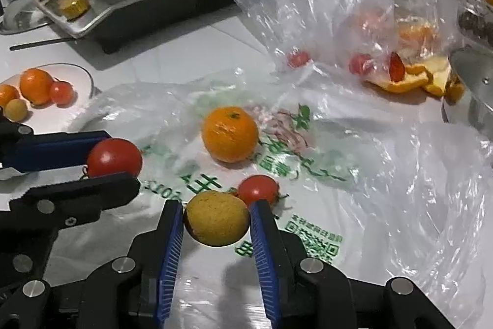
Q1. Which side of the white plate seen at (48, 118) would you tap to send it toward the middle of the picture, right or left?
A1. Left

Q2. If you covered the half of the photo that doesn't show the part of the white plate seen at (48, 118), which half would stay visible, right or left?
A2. Left

